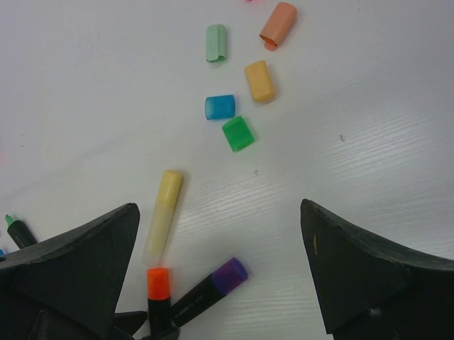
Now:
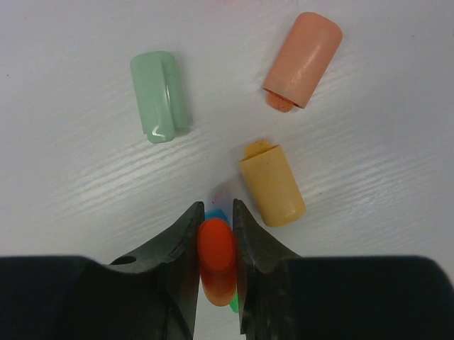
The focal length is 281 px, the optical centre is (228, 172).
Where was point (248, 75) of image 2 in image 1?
[257, 35]
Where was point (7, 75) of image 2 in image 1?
[156, 40]
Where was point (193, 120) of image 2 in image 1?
[229, 56]
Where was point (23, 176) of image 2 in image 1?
[150, 84]
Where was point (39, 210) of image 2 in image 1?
[152, 101]
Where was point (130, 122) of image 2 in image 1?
[201, 58]
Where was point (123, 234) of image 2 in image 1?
[187, 113]
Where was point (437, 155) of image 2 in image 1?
[353, 70]
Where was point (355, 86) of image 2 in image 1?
[309, 36]
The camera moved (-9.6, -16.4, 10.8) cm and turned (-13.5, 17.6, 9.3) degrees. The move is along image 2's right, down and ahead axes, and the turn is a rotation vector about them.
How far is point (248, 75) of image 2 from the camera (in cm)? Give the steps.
In image 1: (257, 35)
Lens distortion: small
With the camera's turn undone = (257, 35) rotated by (13.5, -17.6, -9.3) degrees = (134, -62)
Parallax in y = -62 - 75 = -137 px
Pixels from centre = -62 - 172 = -234 px
Depth = (focal length · move down - pixels from centre · move ahead) / parallax = (281 · (-16.4) - (-234) · 10.8) / (-137) = (-4608.4 - (-2527.2)) / (-137) = -2081.2 / (-137) = 15.2 cm
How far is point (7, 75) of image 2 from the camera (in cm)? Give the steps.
In image 1: (156, 40)
Lens distortion: small
With the camera's turn undone = (156, 40) rotated by (13.5, -17.6, -9.3) degrees = (-7, -59)
Parallax in y = -59 - 75 = -134 px
Pixels from centre = -59 - 172 = -231 px
Depth = (focal length · move down - pixels from centre · move ahead) / parallax = (281 · (-16.4) - (-231) · 10.8) / (-134) = (-4608.4 - (-2494.8)) / (-134) = -2113.6 / (-134) = 15.8 cm
